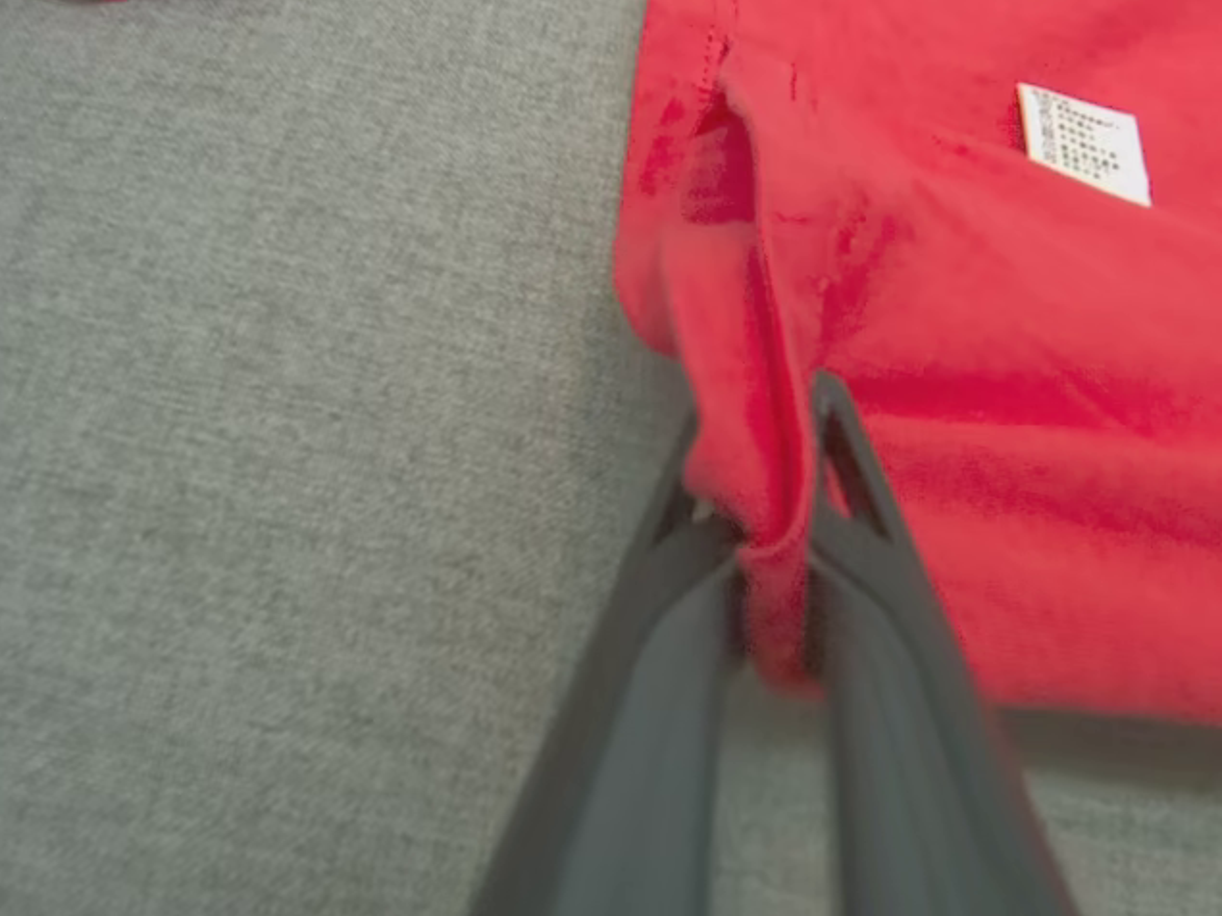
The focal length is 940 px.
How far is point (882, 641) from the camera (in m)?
0.072
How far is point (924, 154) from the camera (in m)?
0.168
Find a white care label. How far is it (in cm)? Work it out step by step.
Location: (1080, 135)
Edges: (1021, 117), (1144, 163)
Span in the image = sqrt((1144 - 1021)**2 + (163 - 117)**2) = 131 px
Physical span ~ 2.7 cm
Depth = focal length * physical span / span in the image = 940 * 2.7 / 131 = 19.4 cm
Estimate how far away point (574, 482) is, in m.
0.130
